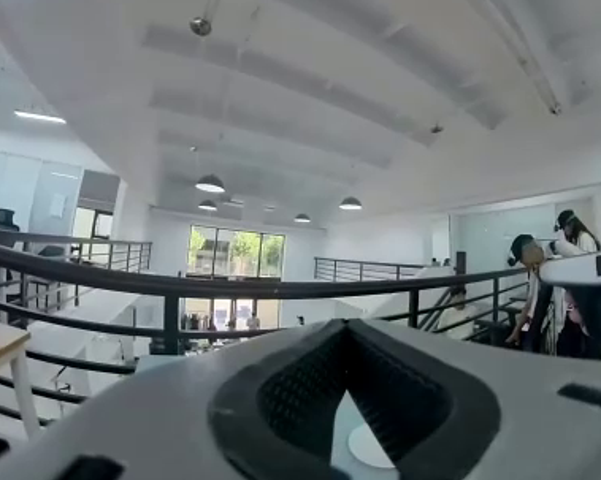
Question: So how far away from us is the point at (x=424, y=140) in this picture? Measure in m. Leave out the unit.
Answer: 4.27

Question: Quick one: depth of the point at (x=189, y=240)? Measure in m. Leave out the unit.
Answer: 6.62

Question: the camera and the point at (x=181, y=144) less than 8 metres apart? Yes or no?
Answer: Yes.

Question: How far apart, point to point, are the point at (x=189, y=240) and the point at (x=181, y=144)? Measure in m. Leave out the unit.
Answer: 2.67

